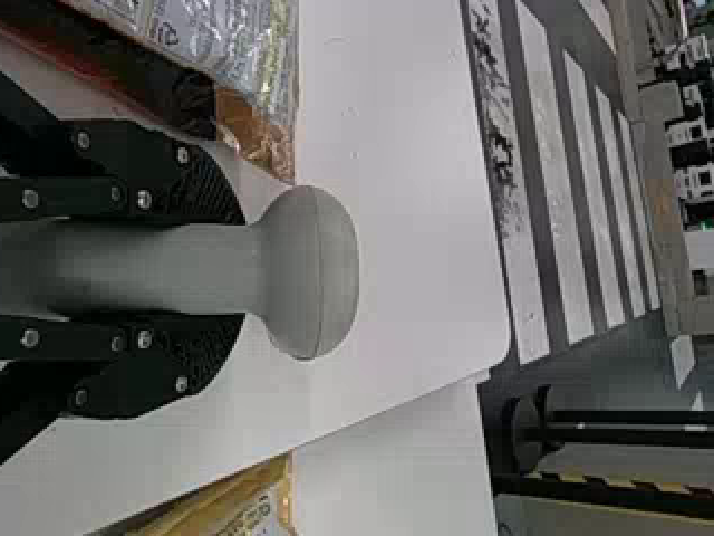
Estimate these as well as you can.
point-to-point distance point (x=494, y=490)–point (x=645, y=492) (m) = 0.41
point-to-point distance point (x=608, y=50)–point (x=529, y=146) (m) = 3.51
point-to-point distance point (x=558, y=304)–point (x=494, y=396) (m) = 1.01
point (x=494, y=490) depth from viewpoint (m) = 1.37
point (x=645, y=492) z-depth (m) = 1.13
